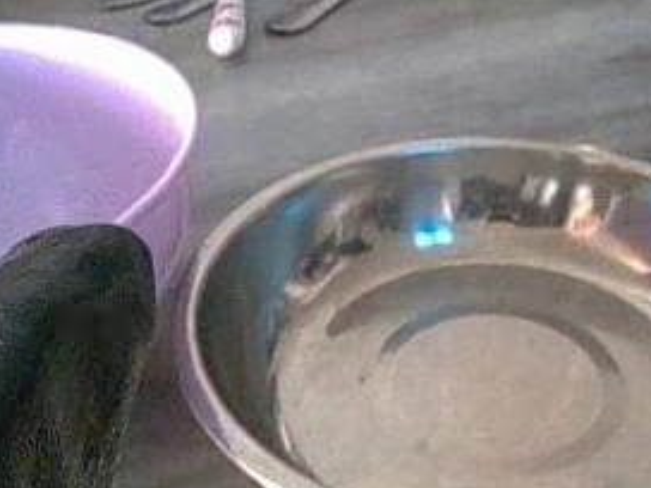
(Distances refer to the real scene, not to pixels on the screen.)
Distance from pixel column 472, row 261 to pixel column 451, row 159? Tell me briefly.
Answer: It comes to 3.0cm.
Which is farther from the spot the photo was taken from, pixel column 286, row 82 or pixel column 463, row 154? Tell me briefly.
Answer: It would be pixel column 286, row 82.
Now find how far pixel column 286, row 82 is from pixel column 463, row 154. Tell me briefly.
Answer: I get 13.3cm.
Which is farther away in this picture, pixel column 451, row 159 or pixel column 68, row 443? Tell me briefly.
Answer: Pixel column 451, row 159 lies farther out.
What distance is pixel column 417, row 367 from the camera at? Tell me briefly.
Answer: I'd estimate 23.0cm.
